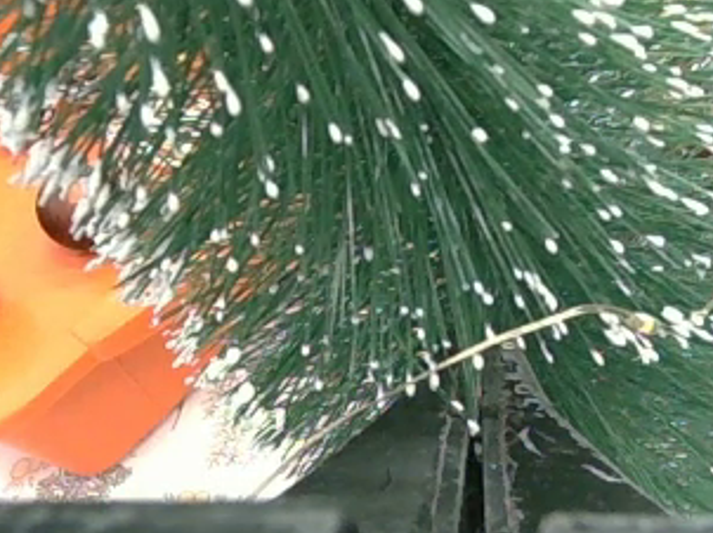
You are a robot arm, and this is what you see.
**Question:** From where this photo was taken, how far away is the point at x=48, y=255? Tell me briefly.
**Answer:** 0.579 m, roughly.

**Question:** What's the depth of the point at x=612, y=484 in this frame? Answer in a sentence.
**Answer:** That's 0.084 m.

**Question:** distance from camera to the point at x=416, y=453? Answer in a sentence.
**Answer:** The point at x=416, y=453 sits about 0.095 m away.

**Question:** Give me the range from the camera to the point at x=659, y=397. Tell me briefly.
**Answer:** Approximately 0.118 m.

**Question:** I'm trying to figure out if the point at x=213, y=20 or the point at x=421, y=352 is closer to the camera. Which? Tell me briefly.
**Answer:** Should be the point at x=213, y=20.

